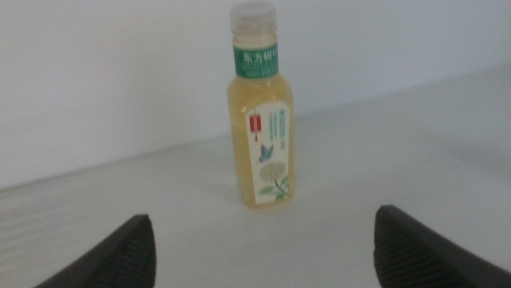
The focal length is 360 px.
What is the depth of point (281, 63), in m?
0.49
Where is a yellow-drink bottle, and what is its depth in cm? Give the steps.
Position in the image: (263, 113)
Edges: (228, 108), (292, 100)
Size in pixels = √((292 − 228)² + (108 − 100)²) = 64 px
True size ≈ 6.1 cm
Depth = focal length × true size / size in pixels = 360 × 6.1 / 64 = 34.3 cm
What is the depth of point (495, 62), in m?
0.63
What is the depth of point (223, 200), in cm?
42.5
